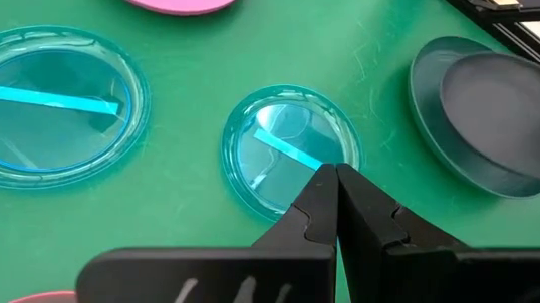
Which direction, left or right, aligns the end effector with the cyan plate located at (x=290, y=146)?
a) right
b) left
b
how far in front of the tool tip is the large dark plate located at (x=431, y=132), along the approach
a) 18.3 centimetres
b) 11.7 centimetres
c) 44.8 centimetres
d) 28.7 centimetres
d
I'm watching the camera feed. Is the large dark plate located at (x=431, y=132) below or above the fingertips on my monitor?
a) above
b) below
a
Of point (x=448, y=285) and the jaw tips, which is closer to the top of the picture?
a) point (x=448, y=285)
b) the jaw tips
b
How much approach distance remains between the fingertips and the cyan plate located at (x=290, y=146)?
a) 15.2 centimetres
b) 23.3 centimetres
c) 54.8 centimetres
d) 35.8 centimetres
b
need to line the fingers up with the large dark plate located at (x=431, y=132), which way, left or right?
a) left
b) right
b
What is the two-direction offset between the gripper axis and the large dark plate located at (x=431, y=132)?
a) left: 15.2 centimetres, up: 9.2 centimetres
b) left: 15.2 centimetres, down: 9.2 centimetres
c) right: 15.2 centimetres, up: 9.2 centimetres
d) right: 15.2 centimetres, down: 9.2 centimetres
d
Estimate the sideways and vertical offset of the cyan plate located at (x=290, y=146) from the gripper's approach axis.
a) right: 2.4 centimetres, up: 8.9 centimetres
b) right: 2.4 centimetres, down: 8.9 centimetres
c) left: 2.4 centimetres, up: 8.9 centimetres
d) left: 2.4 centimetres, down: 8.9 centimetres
d
